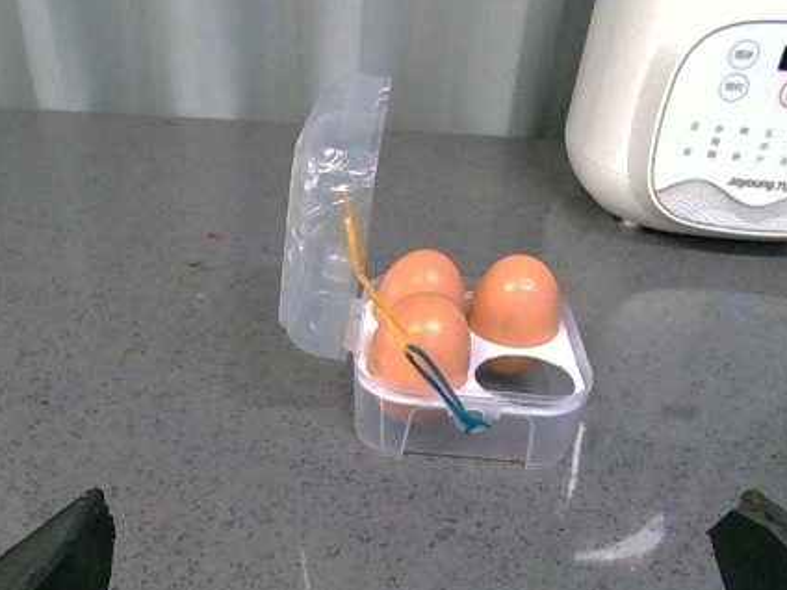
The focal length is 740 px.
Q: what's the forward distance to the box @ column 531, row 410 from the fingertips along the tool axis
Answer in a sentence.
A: The axial distance from the jaws to the box @ column 531, row 410 is 16.6 cm.
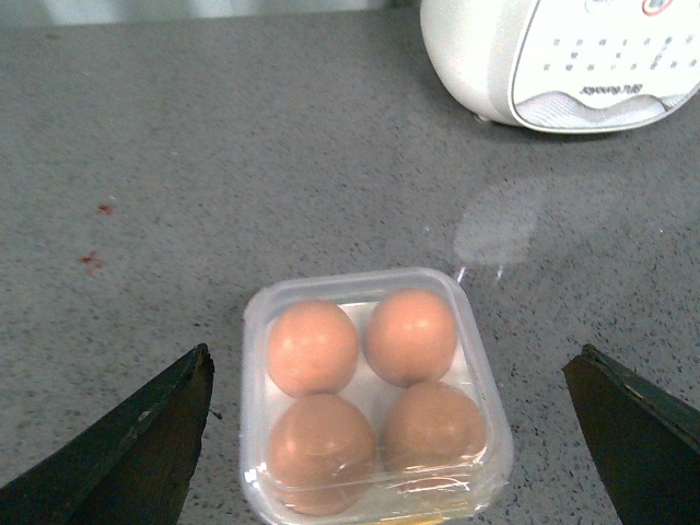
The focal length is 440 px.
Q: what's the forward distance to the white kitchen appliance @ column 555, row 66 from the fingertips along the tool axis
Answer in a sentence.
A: The axial distance from the jaws to the white kitchen appliance @ column 555, row 66 is 23.7 cm.
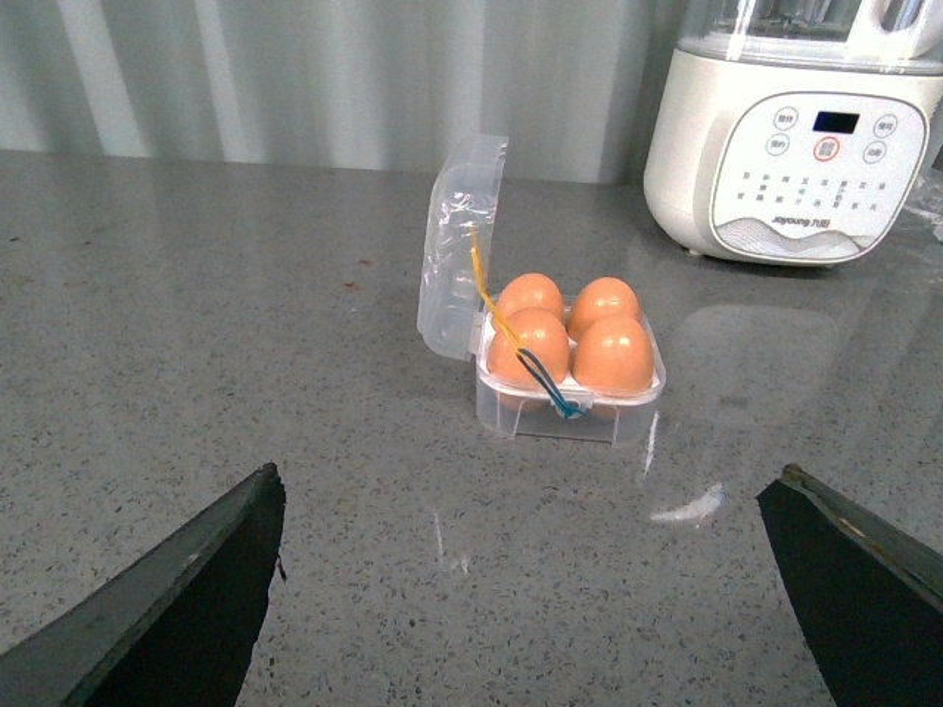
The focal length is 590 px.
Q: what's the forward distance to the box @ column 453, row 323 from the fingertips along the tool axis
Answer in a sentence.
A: The axial distance from the jaws to the box @ column 453, row 323 is 18.8 cm.
